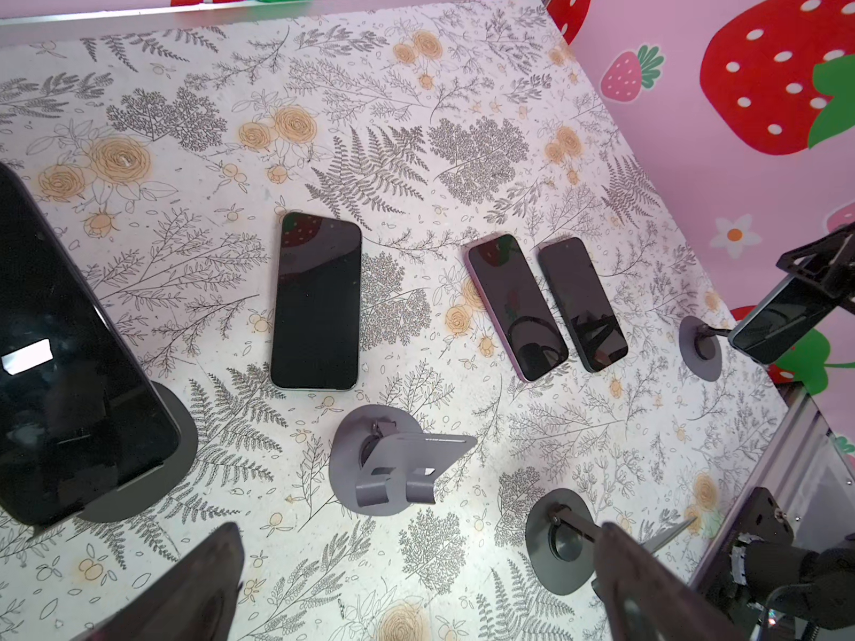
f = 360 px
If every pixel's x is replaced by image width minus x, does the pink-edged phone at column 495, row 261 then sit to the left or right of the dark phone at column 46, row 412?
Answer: Left
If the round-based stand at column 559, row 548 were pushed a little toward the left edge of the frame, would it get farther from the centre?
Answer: No
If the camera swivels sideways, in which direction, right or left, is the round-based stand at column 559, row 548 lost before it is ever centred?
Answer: Left
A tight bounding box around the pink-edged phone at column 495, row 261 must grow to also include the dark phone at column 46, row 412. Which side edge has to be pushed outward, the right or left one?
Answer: Left
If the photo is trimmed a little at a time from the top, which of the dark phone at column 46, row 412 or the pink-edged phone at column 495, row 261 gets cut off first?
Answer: The pink-edged phone
